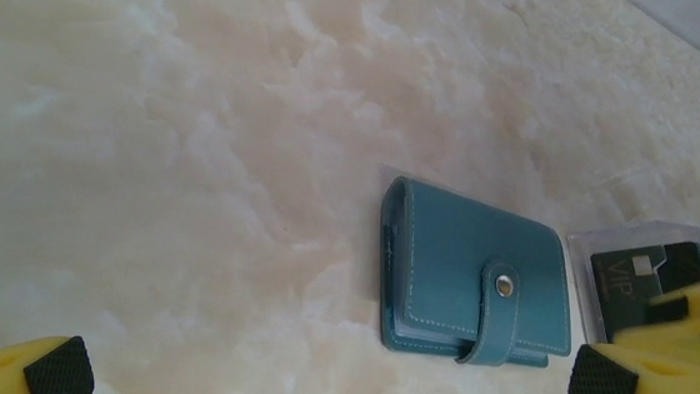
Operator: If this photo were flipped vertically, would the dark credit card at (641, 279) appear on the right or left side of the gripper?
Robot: Right.
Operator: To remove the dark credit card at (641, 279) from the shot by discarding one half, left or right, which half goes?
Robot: Right.
